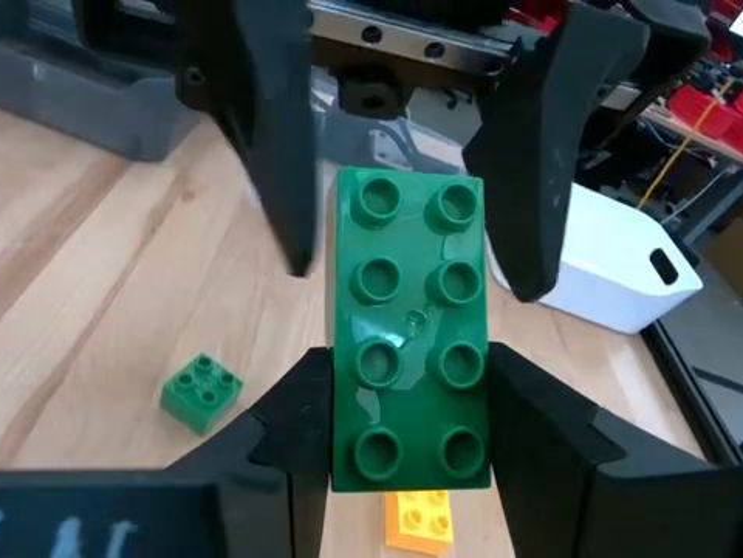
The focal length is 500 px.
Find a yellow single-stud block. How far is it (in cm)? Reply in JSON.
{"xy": [418, 510], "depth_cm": 25.3}
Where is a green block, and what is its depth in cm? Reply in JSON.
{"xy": [404, 219], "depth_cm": 10.3}
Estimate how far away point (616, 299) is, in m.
0.461
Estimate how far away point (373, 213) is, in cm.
9.9
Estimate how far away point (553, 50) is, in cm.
12.3
